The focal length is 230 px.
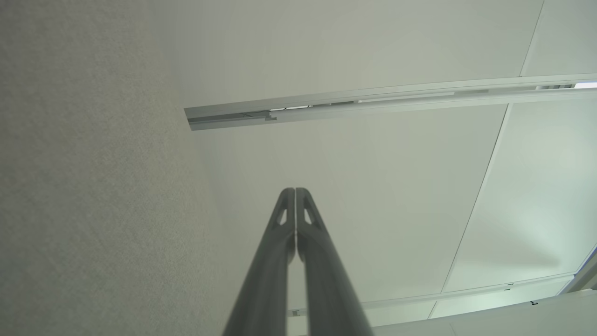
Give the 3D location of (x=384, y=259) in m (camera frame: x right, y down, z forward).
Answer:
(0.305, 0.335, 0.782)

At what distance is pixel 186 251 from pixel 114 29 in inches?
10.66

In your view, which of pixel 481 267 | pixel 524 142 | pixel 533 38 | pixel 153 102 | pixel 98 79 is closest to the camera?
pixel 98 79

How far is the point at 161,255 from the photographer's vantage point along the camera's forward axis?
25.2cm

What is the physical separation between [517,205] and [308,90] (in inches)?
29.65

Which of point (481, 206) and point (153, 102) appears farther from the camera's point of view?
point (481, 206)

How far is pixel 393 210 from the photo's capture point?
2.230 feet

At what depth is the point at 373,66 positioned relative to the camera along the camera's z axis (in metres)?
0.500

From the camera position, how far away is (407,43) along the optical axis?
0.482 meters

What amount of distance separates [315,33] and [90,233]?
0.494 metres

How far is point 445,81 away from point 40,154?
66.2 centimetres

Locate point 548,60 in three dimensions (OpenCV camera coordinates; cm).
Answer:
(59.1, -23.8, 49.6)

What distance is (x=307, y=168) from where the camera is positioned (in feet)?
2.062

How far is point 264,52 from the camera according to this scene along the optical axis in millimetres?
494

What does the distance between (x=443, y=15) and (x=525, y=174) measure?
53.0 centimetres

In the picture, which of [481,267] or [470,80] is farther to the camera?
[481,267]

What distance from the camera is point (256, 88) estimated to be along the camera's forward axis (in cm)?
53.3

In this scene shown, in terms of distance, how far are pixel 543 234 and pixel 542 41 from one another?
733 millimetres

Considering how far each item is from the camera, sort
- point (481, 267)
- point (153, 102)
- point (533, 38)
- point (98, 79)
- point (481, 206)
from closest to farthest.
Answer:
point (98, 79), point (153, 102), point (533, 38), point (481, 206), point (481, 267)

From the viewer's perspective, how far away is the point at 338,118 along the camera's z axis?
57.8 cm

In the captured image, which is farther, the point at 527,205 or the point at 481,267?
the point at 481,267

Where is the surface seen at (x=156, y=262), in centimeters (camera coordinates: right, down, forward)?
(-14.7, 10.6, 24.0)

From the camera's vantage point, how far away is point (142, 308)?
0.694 feet
